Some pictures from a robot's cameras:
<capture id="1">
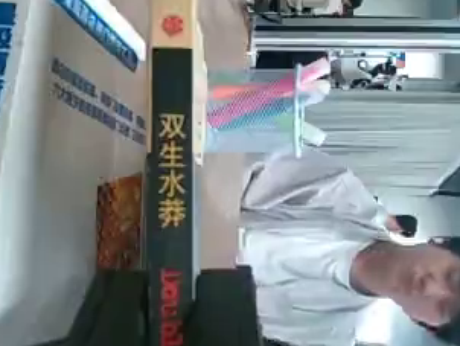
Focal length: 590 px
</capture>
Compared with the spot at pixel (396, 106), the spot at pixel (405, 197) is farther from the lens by 5.4 ft.
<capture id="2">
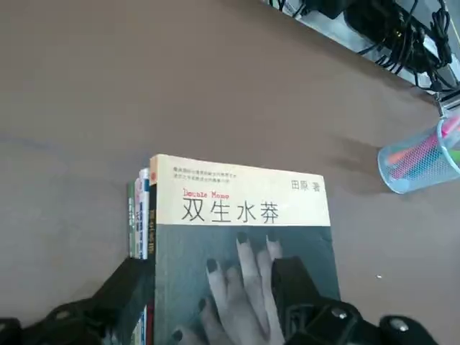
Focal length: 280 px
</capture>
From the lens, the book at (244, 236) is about 0.7 ft away.
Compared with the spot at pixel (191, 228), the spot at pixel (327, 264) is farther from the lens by 0.2 ft.
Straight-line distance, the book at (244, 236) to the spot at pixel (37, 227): 0.5 ft.
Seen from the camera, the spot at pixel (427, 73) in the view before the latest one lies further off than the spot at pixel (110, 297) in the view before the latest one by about 19.0 ft.
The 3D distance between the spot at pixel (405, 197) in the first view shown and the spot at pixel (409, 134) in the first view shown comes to 4.7 ft.
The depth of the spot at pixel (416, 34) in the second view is 1.9 ft.
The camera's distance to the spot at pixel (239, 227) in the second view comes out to 0.7 ft.
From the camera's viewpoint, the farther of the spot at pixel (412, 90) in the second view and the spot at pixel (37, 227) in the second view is the spot at pixel (412, 90) in the second view.
